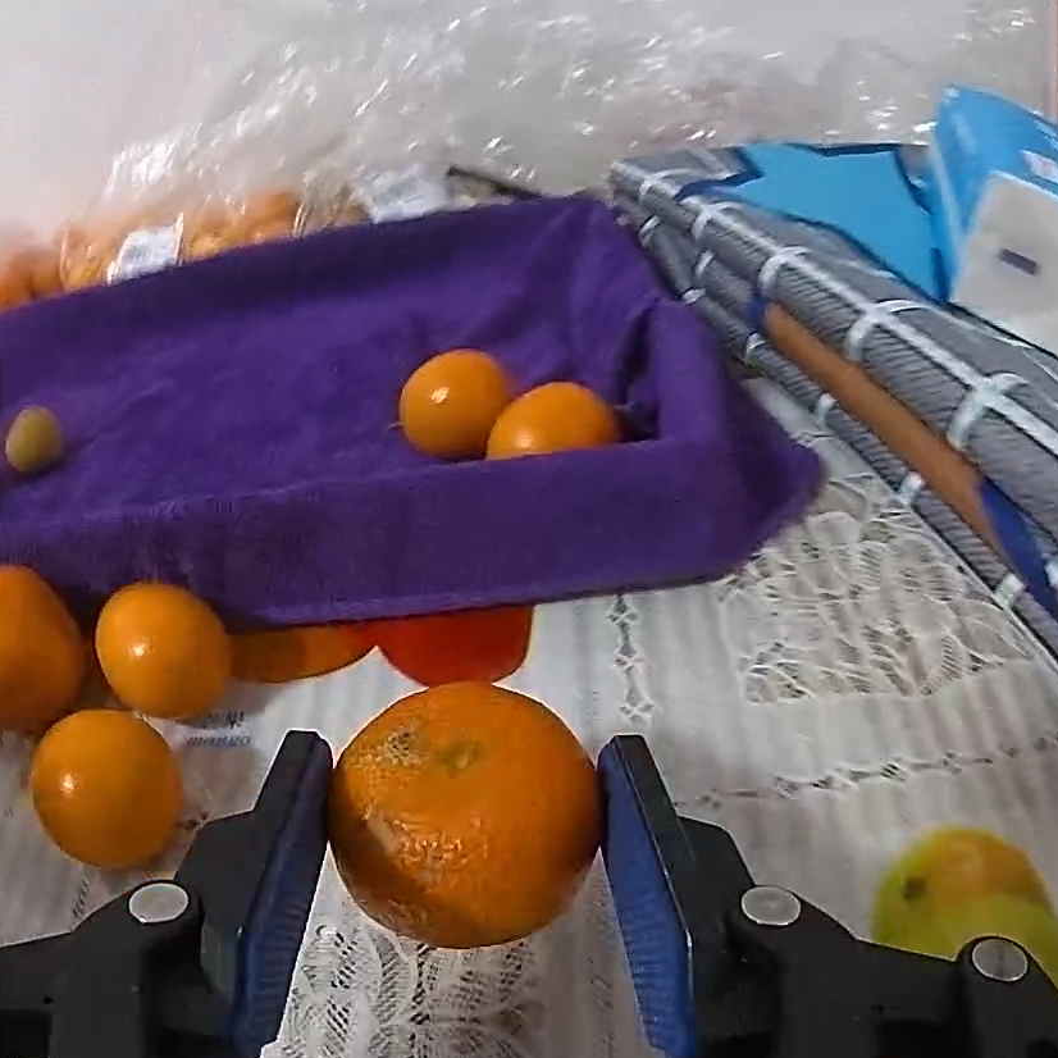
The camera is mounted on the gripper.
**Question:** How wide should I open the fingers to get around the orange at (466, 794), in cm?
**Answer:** About 3.9 cm.

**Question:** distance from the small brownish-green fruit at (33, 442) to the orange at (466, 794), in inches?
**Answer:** About 9.8 in.

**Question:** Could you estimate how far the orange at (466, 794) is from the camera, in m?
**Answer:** About 0.102 m.

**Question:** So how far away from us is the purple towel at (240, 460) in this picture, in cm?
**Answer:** About 26.0 cm.

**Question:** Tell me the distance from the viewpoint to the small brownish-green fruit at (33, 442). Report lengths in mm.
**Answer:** About 271 mm.

